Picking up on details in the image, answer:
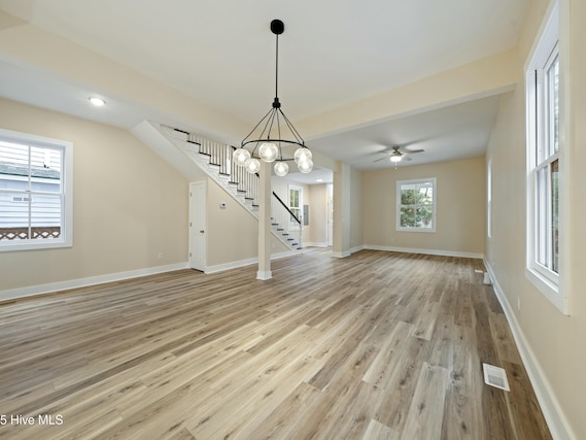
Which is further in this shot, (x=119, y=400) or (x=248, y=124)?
(x=248, y=124)

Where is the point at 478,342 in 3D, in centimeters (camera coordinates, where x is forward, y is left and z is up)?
(238, -190, -125)

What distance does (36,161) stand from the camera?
4083mm

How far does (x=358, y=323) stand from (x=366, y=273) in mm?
2576

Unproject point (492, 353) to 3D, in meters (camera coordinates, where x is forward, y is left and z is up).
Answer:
(2.17, -1.87, -1.25)

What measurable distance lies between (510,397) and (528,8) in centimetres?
319

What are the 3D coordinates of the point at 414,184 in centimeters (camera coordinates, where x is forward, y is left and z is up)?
(811, -422, 121)

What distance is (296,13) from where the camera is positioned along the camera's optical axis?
2163mm

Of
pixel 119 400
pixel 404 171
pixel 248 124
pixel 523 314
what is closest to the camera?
pixel 119 400

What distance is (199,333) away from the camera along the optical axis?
266 cm

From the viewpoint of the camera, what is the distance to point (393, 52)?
8.55 ft

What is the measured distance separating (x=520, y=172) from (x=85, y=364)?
447cm

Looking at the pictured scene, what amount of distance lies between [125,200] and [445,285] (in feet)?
21.2

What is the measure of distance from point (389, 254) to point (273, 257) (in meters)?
3.93

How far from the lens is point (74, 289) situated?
4271 millimetres

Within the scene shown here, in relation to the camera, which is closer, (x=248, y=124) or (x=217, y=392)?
(x=217, y=392)

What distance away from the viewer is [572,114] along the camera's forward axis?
127cm

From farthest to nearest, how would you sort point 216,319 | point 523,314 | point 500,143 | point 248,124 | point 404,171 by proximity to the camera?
point 404,171 → point 248,124 → point 500,143 → point 216,319 → point 523,314

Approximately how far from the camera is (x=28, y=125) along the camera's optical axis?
154 inches

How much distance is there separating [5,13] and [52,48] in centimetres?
34

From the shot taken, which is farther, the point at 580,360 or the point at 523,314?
the point at 523,314

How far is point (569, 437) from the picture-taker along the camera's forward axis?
120 centimetres

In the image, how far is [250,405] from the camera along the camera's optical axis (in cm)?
164
